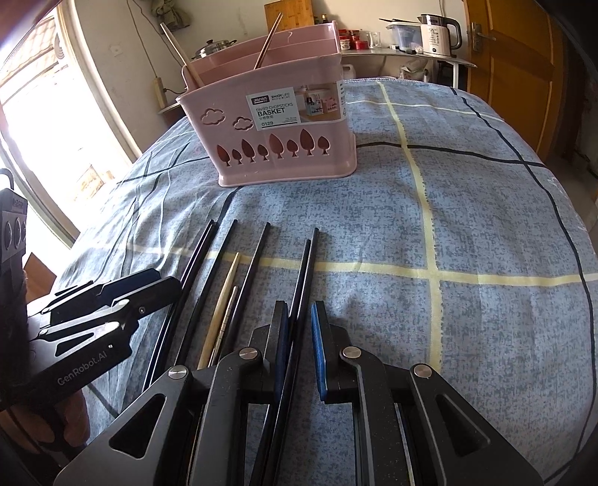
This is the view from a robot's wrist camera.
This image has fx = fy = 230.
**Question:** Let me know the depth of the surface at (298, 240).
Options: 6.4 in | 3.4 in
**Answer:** 6.4 in

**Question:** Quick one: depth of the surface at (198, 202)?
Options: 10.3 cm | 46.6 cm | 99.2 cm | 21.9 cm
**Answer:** 21.9 cm

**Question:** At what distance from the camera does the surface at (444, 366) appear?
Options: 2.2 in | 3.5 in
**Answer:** 3.5 in

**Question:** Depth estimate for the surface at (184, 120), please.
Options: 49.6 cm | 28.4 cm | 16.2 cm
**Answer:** 49.6 cm

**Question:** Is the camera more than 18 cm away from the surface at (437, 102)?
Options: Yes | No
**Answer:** Yes

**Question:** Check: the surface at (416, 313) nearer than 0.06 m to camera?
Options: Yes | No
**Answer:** No

